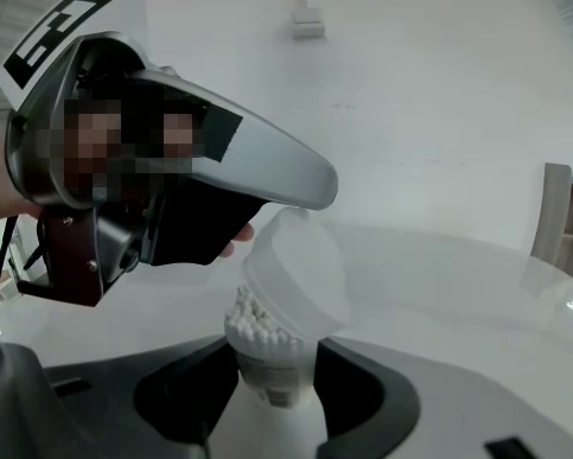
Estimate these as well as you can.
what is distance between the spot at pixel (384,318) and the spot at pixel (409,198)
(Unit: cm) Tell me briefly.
Approximately 41.7 centimeters.
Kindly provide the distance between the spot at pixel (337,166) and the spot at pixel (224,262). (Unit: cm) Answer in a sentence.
That's roughly 36.1 centimeters.
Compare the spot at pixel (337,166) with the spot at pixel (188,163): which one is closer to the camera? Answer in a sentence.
The spot at pixel (188,163) is in front.
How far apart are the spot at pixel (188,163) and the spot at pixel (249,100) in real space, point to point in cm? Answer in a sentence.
I get 48.5 centimeters.
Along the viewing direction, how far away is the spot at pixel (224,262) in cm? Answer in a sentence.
The spot at pixel (224,262) sits about 29.8 centimeters away.
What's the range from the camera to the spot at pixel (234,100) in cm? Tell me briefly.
43.1 centimeters or so.
